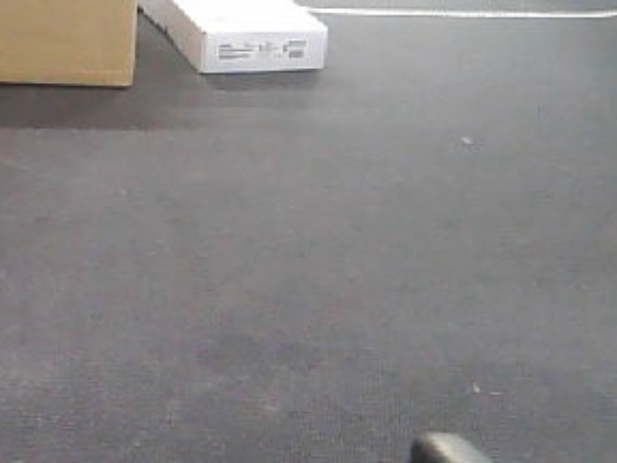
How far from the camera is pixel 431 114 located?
3.426ft

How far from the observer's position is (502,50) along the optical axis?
1296mm

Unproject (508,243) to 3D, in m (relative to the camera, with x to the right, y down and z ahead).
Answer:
(0.143, 0.009, 0.788)

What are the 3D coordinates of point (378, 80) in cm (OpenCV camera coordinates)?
(7.3, -15.9, 113.6)

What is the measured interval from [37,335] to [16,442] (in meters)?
0.10

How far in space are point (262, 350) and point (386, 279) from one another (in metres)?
0.13

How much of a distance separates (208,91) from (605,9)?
72.4 cm

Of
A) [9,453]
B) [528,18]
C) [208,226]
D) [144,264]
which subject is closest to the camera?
[9,453]

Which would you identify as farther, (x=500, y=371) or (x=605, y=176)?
(x=605, y=176)

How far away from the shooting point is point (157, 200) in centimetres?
79.0

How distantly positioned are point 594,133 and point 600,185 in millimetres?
140

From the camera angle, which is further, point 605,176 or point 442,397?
point 605,176

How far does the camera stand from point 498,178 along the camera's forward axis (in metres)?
0.91

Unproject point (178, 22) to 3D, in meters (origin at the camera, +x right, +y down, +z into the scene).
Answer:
(-0.142, -0.230, 1.160)

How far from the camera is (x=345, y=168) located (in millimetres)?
892

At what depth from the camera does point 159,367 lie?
0.58m

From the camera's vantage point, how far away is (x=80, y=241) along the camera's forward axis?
2.345 ft

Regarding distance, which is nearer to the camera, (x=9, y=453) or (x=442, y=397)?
(x=9, y=453)

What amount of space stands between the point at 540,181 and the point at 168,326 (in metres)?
0.41

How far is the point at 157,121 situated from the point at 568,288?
1.324 feet

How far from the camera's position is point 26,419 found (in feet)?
1.72

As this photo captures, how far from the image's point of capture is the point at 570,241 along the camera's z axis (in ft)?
2.64

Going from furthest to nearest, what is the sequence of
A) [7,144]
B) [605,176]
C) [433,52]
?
[433,52] > [605,176] > [7,144]
